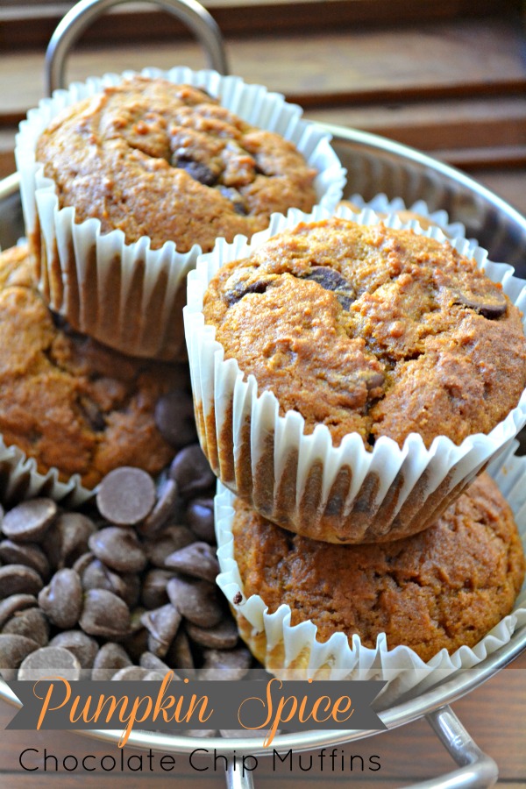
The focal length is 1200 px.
Would you mind estimating how wide the muffin near <156, 193> is, in metres? Tell me briefly. Answer: Best guess: 0.068 metres.
Would you mind estimating how wide the white paper cupcake liner near <136, 269> is, in metres? Tell me briefly. Answer: Best guess: 0.070 metres.
Quick question, how long is the melted chocolate chunk near <483, 302>, in metres? Tell me briefly. Answer: Roughly 0.010 metres at its longest.
Find the depth of the muffin near <156, 193>. [metres] Tell me briefly. Answer: It's roughly 0.258 metres from the lens.
What is the distance between the melted chocolate chunk near <483, 302> and the muffin near <156, 193>, measured point to point, in metres? Tell me briefly. Answer: Best guess: 0.075 metres.
